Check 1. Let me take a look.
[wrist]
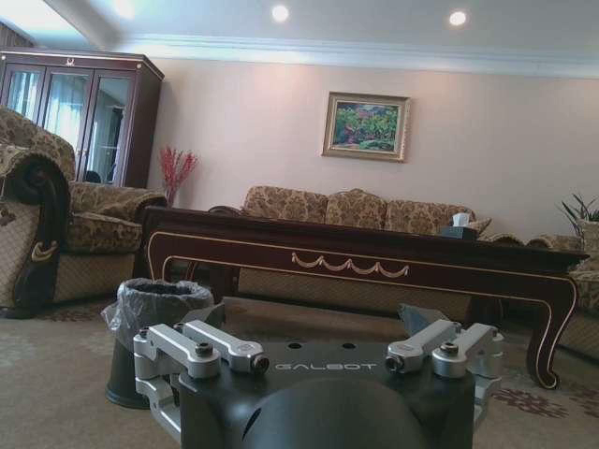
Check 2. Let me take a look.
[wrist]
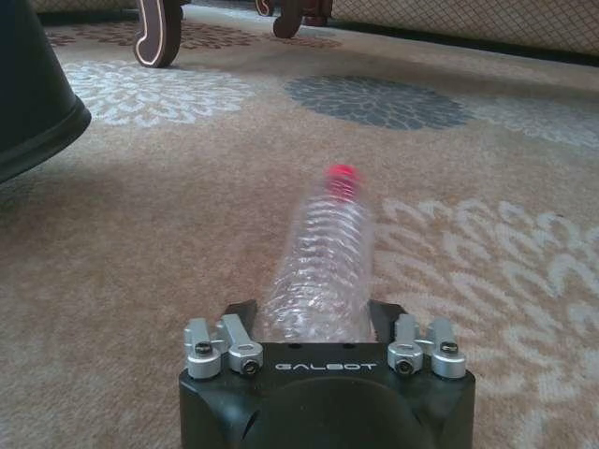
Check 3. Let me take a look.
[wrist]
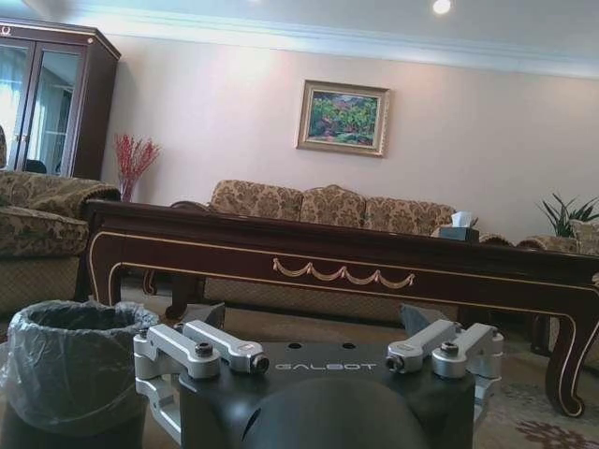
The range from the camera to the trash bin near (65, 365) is 0.54 m.
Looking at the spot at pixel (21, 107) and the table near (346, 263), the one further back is the spot at pixel (21, 107).
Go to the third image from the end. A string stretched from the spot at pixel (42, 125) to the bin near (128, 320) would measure 3.54 m.
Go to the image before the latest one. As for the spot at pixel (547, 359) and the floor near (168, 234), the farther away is the floor near (168, 234).
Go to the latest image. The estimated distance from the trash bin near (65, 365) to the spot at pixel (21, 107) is 3.38 m.
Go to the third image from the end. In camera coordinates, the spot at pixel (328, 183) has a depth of 3.58 m.
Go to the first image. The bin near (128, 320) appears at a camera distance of 0.84 m.
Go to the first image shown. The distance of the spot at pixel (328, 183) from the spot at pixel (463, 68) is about 1.71 m.
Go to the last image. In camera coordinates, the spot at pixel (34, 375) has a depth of 0.53 m.
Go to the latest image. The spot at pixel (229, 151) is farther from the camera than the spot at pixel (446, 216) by 0.47 m.
